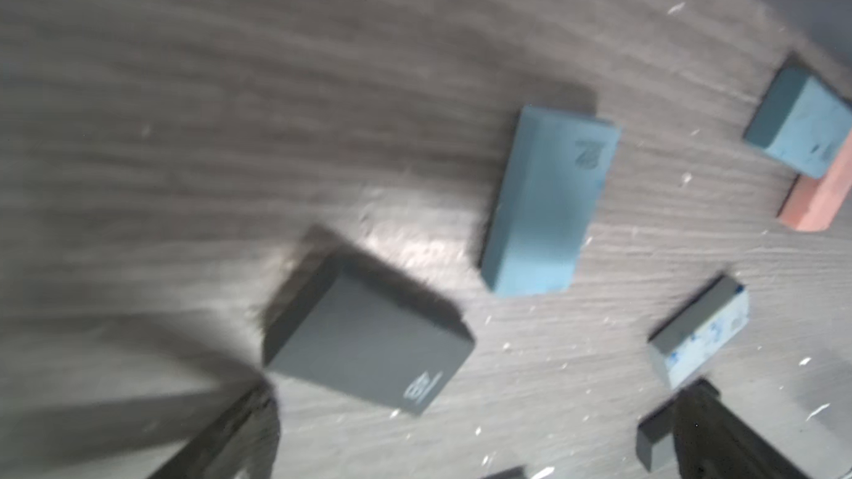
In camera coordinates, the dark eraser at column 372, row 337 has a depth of 9 centimeters.
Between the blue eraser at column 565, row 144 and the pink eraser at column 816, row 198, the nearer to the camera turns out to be the blue eraser.
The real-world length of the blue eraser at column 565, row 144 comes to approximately 4 centimeters.
